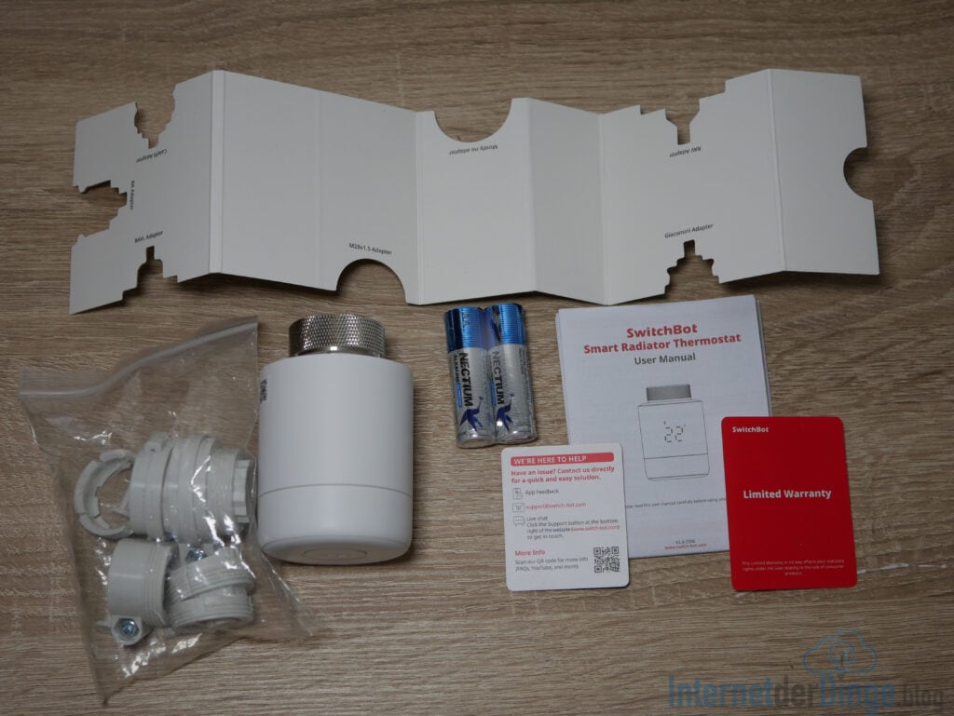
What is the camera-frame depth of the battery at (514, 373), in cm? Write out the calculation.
Edges: (505, 303), (517, 443)
Physical size across the line of sight ≈ 5.1 cm
Size in the image = √((517 − 505)² + (443 − 303)²) = 141 px
Focal length ≈ 1650 px
Depth = focal length × physical size ÷ size in the image = 1650 × 5.1 ÷ 141 = 59.7 cm
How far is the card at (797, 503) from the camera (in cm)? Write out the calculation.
Edges: (789, 416), (789, 590)
Physical size across the line of sight ≈ 6.2 cm
Size in the image = 590 − 416 = 174 px
Depth = focal length × physical size ÷ size in the image = 1650 × 6.2 ÷ 174 = 58.8 cm
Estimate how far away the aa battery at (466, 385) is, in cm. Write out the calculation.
Edges: (463, 306), (476, 447)
Physical size across the line of sight ≈ 5.2 cm
Size in the image = √((476 − 463)² + (447 − 306)²) = 142 px
Depth = focal length × physical size ÷ size in the image = 1650 × 5.2 ÷ 142 = 60.4 cm
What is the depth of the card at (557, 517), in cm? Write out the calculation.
Edges: (564, 445), (564, 590)
Physical size across the line of sight ≈ 5.2 cm
Size in the image = 590 − 445 = 145 px
Depth = focal length × physical size ÷ size in the image = 1650 × 5.2 ÷ 145 = 59.2 cm
